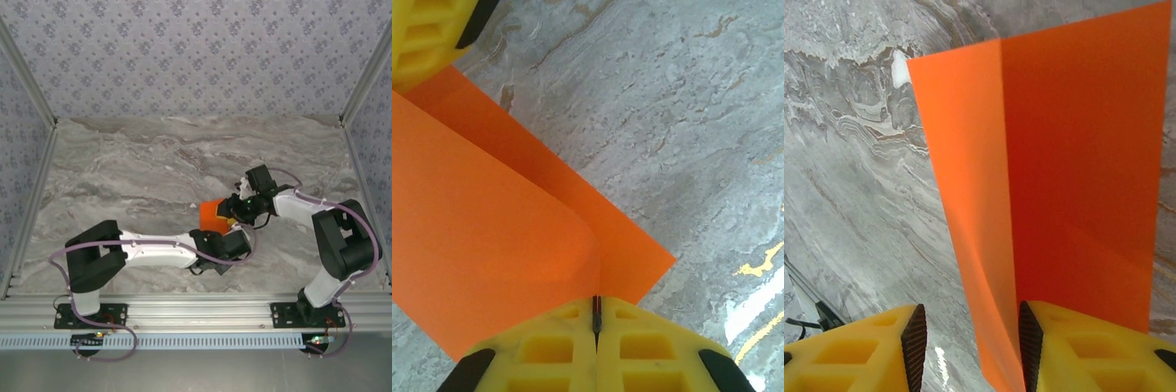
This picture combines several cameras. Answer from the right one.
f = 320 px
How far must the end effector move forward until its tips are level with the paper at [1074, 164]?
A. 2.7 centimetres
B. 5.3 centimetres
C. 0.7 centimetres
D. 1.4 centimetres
A
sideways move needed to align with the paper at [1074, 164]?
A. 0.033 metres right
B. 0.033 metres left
A
